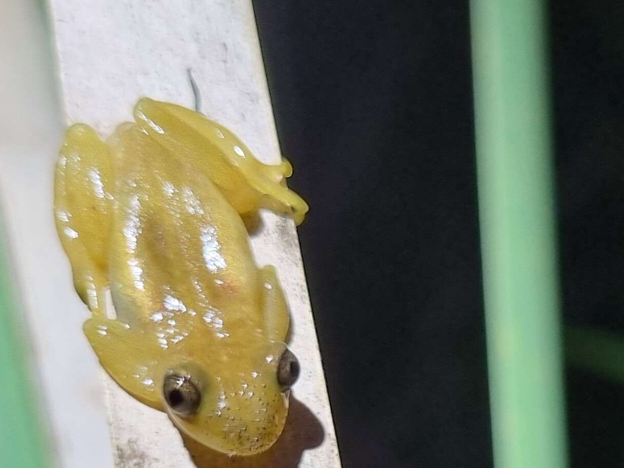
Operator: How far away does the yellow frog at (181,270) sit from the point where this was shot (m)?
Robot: 0.060
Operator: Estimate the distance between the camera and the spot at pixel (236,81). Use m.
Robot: 0.060
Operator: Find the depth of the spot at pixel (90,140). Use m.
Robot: 0.058
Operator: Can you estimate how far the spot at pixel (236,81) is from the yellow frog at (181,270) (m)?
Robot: 0.013
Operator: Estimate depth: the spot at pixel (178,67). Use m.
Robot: 0.059
